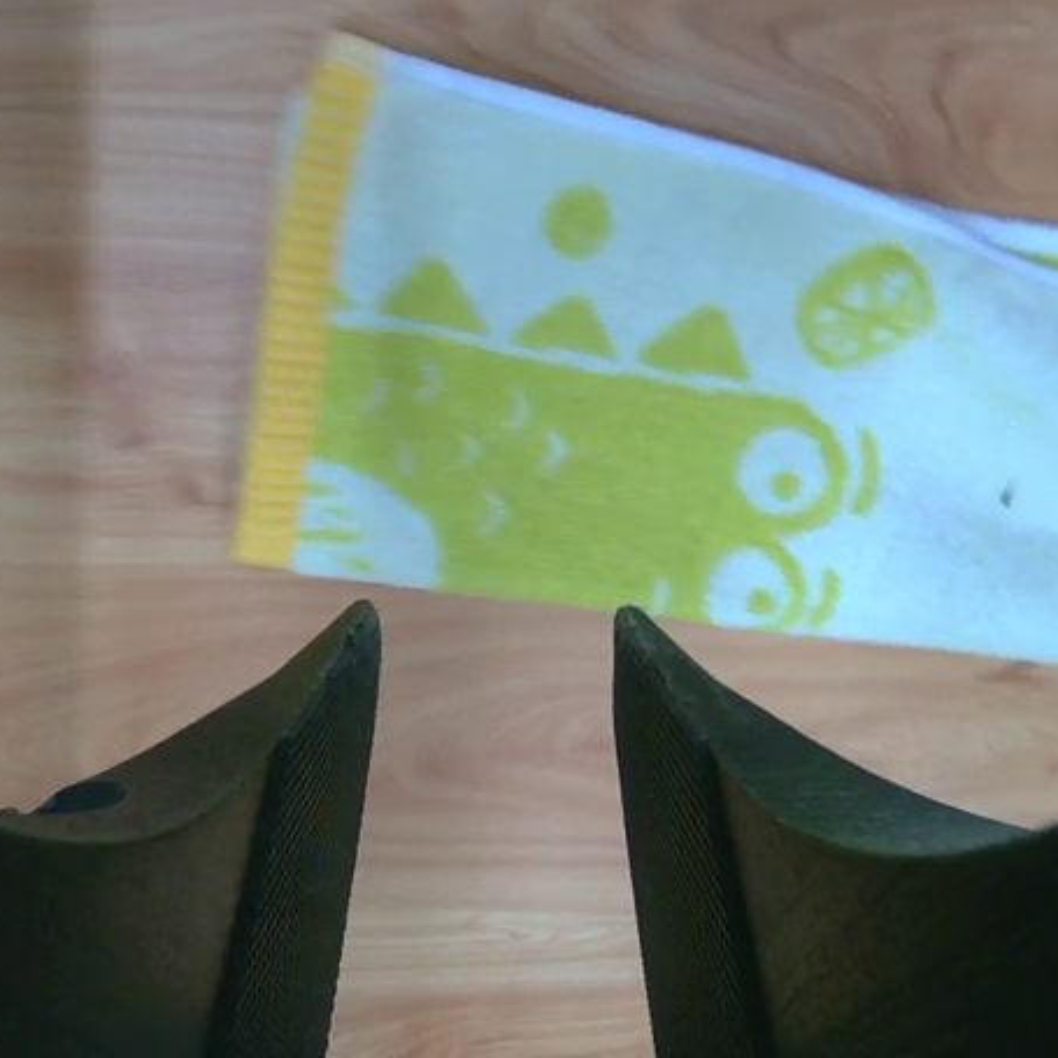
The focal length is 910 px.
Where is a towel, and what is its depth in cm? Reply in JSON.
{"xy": [675, 431], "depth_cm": 23.3}
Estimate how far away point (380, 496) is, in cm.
23.4
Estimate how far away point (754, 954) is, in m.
0.064
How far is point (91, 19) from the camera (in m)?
0.181
